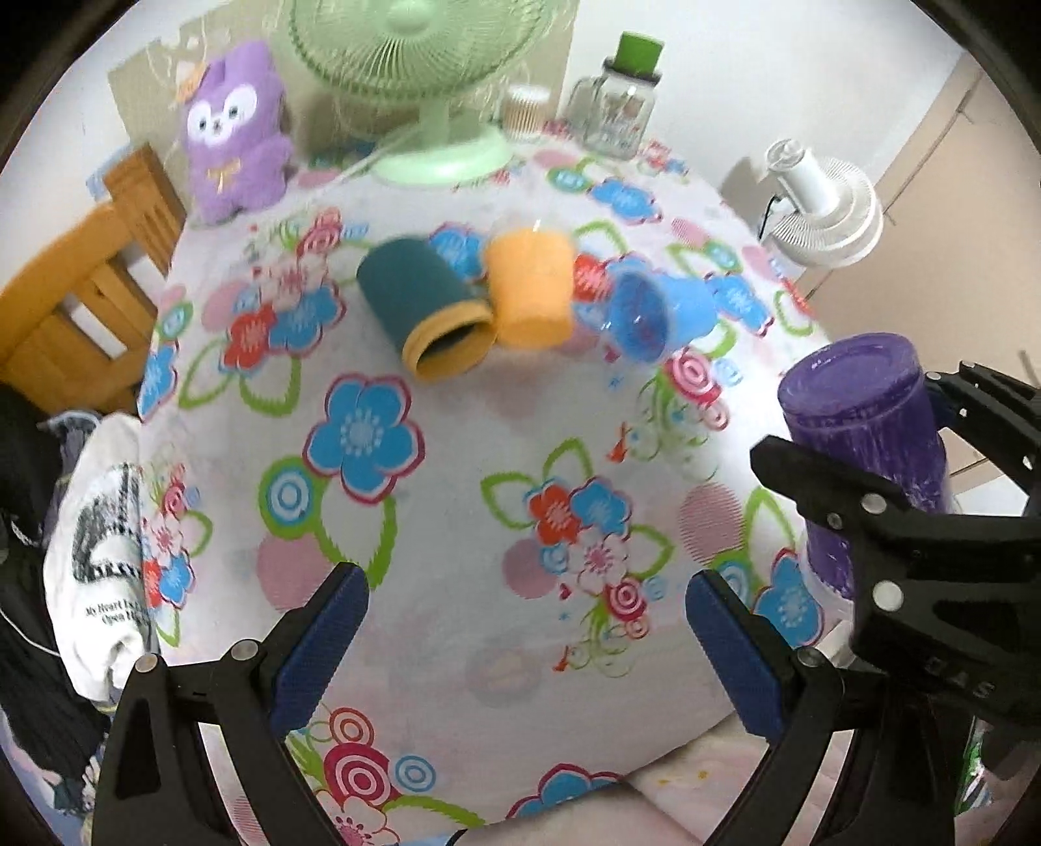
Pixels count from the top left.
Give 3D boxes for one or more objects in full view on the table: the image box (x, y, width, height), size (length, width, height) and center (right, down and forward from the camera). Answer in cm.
orange cup: [485, 222, 91, 127], [7.3, 6.3, 6.8], [0.5, -9.4, 28.1] cm
blue cup: [605, 269, 113, 94], [7.8, 6.6, 7.3], [10.9, -9.0, 28.9] cm

